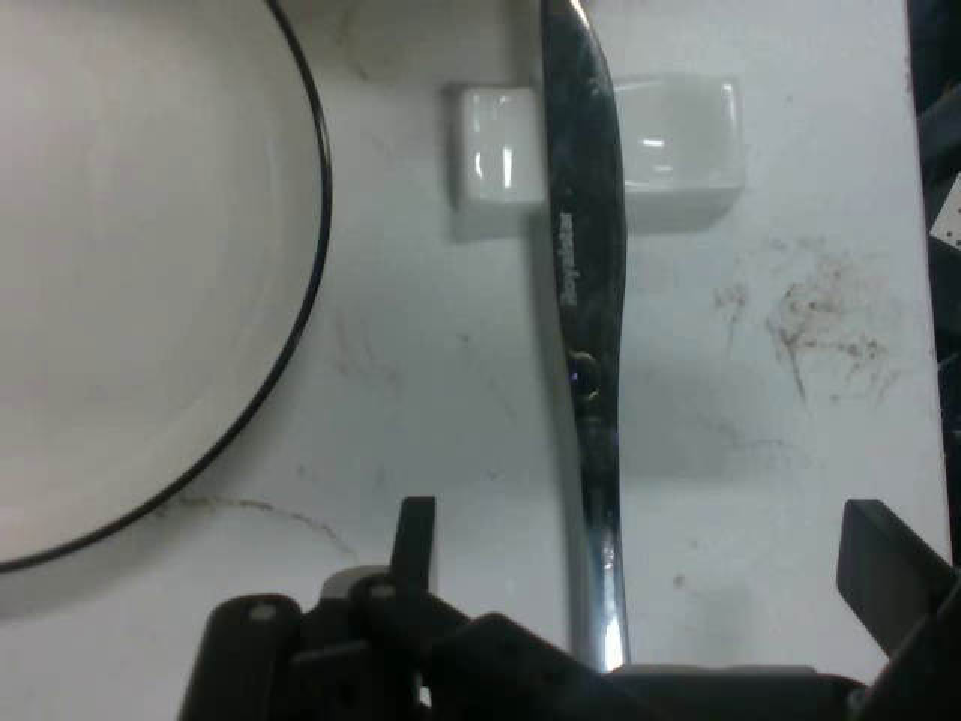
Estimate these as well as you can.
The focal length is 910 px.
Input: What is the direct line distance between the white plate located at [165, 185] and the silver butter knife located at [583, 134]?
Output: 4.2 in
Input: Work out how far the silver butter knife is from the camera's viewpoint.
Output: 8.8 in
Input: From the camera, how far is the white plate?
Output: 9.3 in
